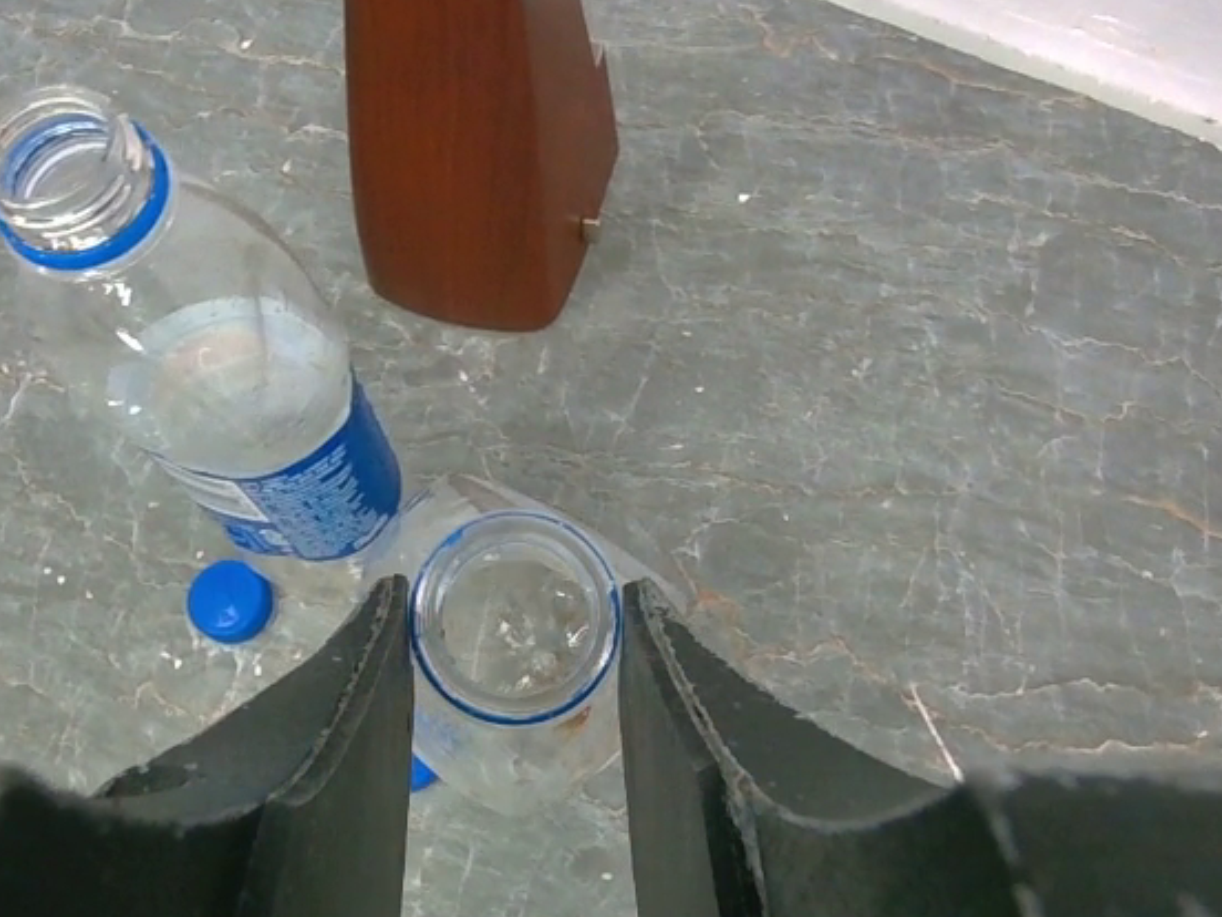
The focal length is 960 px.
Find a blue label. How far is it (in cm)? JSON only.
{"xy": [324, 501], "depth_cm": 26.0}
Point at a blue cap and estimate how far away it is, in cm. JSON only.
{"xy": [233, 594], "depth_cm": 35.7}
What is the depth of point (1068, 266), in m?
0.405
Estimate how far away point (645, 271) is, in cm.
41.2
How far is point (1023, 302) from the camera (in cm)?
40.0
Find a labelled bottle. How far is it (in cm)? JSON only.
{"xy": [187, 331], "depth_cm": 18.6}
